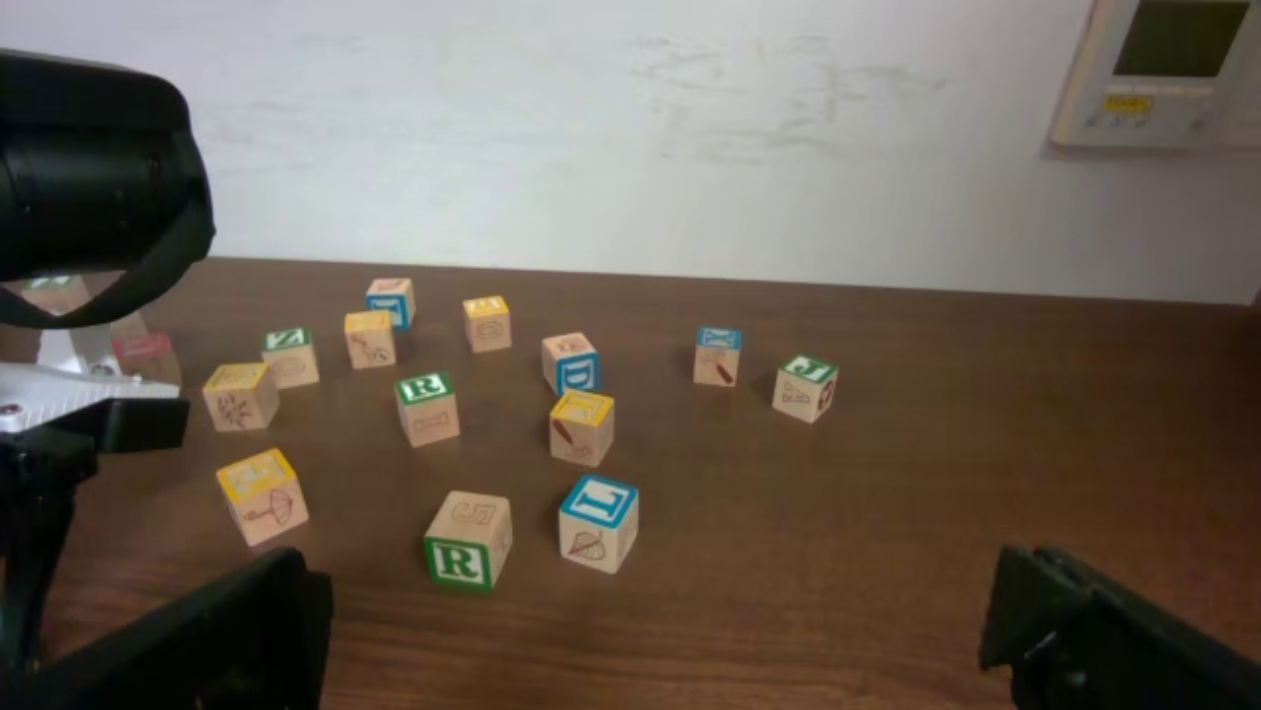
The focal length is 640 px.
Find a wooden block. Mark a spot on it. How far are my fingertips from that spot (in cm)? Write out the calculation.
Where the fingertips would meet: pixel (623, 587), depth ≈ 9.5 cm
Wooden block: pixel (601, 503), depth ≈ 30.5 cm
Ahead = object depth - fingertip depth = 30.5 - 9.5 = 21.0 cm
Right of the fingertips ≈ -1.1 cm
Down from the fingertips ≈ 3.7 cm
Total distance = √(ahead² + right² + down²) = √(21.0² + (-1.1)² + 3.7²) = 21.4 cm
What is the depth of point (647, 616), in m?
0.288
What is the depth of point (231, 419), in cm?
39.3
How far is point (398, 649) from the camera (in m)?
0.270
